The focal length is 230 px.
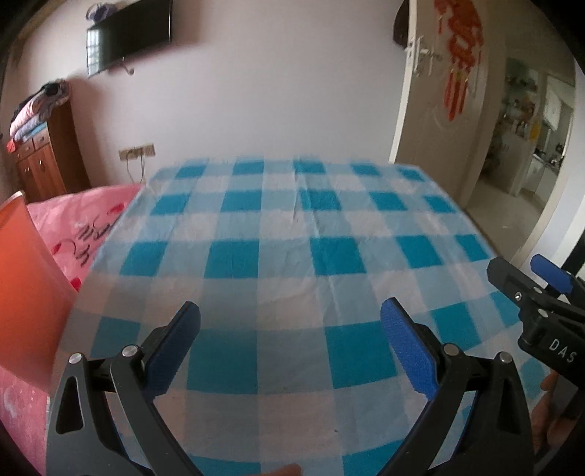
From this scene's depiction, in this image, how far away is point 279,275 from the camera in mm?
230

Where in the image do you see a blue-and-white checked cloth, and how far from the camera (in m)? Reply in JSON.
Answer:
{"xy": [293, 227], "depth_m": 0.288}

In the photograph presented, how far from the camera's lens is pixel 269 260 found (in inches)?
9.61

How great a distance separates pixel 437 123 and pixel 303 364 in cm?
132.5

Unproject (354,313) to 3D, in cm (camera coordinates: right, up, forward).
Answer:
(5.9, -7.1, 19.9)

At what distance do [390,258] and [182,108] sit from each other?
1493 millimetres

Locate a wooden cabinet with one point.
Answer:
(47,156)

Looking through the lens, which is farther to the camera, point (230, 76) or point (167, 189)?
point (230, 76)

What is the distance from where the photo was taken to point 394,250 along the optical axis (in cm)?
26.4

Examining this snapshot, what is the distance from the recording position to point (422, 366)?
0.208 ft

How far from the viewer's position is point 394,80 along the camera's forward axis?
1.069 m

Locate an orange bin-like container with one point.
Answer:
[25, 289]

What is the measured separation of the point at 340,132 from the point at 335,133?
34mm

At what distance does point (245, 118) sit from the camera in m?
1.254

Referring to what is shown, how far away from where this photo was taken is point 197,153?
1383mm

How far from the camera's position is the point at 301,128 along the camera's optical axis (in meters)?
1.318

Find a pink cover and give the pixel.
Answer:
(84, 219)

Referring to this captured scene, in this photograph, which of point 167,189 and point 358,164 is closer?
point 167,189

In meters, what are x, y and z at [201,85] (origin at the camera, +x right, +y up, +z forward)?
(-0.552, 0.935, 1.070)

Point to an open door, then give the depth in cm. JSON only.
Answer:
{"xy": [440, 108], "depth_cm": 87.6}

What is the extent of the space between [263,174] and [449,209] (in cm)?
35.8

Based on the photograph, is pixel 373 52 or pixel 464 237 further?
pixel 373 52

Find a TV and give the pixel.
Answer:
(131, 35)
